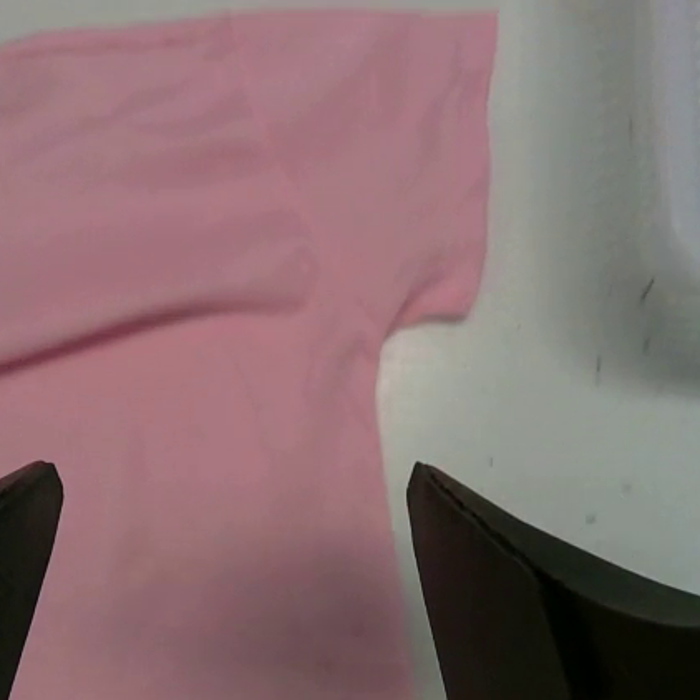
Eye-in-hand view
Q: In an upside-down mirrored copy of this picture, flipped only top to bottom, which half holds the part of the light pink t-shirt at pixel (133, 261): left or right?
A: left
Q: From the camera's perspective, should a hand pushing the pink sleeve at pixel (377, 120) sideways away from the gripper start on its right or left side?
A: left
